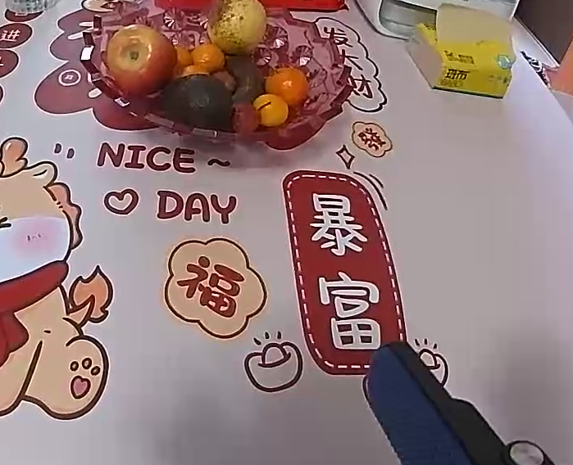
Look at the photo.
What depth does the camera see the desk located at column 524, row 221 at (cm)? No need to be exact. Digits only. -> 55
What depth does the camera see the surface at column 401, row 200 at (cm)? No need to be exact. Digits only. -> 51
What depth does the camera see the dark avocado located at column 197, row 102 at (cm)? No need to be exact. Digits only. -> 42
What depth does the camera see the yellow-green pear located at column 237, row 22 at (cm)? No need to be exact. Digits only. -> 51
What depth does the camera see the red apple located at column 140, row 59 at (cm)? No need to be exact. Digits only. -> 43
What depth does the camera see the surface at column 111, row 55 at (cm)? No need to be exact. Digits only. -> 43
